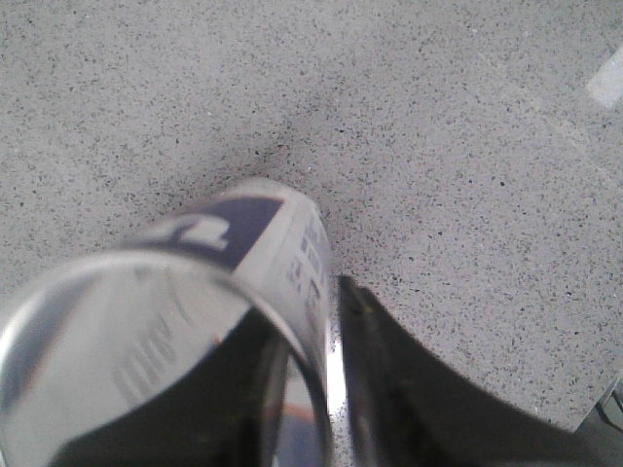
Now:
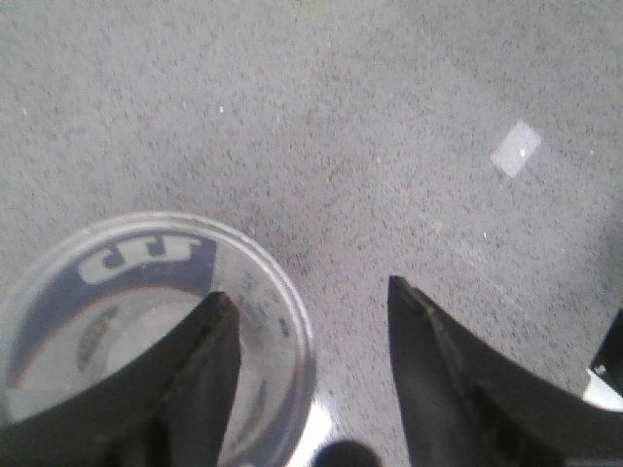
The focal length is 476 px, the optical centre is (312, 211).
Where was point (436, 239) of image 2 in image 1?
[534, 117]
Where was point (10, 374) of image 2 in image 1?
moved
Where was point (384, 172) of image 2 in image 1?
[481, 44]
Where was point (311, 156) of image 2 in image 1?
[402, 25]
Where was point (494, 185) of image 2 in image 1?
[605, 61]
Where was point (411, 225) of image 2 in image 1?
[507, 100]
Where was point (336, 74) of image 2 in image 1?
out of view
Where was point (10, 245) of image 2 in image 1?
[112, 104]
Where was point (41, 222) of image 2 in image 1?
[139, 84]
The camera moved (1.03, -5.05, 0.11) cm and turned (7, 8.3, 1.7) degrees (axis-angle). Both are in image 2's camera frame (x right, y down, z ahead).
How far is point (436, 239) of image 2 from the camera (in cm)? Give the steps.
Match in image 1: (534, 117)
Lens distortion: small
Corrected for the turn = (534, 117) rotated by (-7, -8.3, -1.7) degrees = (450, 175)
Shift in y = 175 - 239 = -64 px
Pixels from centre = 175 - 211 = -36 px
Depth = (focal length · move down - pixels from centre · move ahead) / shift = (476 · (-5.05) - (-36) · 0.11) / (-64) = (-2403.8 - (-3.96)) / (-64) = -2399.84 / (-64) = 37.5 cm
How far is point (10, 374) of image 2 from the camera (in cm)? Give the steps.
Match in image 1: it moved, so can't triangulate
Estimated depth ≈ 20.9 cm
